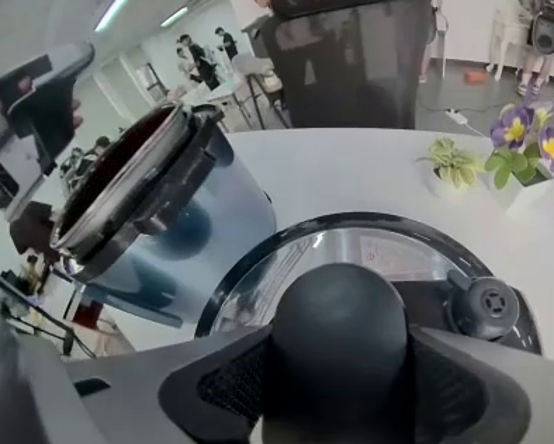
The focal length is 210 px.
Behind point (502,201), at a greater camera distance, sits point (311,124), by 554 mm.
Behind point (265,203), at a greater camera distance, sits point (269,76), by 1505 mm.
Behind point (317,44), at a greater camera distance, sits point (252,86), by 1362 mm.
